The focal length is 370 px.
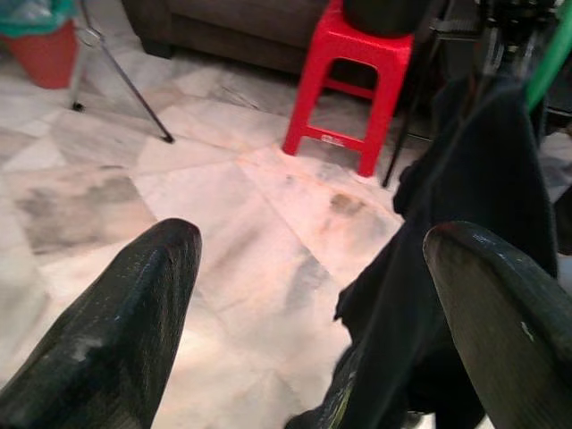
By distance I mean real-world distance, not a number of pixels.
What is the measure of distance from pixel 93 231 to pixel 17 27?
67.7cm

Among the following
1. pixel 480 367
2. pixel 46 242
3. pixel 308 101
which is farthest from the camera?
pixel 308 101

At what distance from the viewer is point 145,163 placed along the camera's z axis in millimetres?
1143

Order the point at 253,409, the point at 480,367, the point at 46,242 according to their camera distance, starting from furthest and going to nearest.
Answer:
1. the point at 46,242
2. the point at 253,409
3. the point at 480,367

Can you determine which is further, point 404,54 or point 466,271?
point 404,54

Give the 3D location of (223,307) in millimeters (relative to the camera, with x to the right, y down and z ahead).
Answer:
(-166, 230, 903)

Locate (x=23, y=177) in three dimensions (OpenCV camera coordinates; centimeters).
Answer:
(-77.1, -10.8, 104.1)

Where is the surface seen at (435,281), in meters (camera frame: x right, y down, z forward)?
(0.039, 0.018, 0.097)

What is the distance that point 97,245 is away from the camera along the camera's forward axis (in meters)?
0.948

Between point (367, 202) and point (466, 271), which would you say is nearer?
point (466, 271)

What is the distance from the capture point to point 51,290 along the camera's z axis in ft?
2.841

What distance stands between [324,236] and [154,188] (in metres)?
0.530

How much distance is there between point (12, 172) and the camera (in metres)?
1.045

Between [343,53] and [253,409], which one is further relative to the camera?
[343,53]

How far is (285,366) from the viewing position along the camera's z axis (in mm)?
845

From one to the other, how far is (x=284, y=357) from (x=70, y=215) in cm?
69.0

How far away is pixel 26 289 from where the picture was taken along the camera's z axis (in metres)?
0.860

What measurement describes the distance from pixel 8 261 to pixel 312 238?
78.2 cm

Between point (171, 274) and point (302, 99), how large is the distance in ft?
3.699

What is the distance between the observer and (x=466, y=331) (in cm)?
8.1

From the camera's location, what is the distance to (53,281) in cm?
87.7

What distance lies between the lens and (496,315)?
70 mm

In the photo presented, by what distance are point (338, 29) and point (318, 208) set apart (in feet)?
1.678
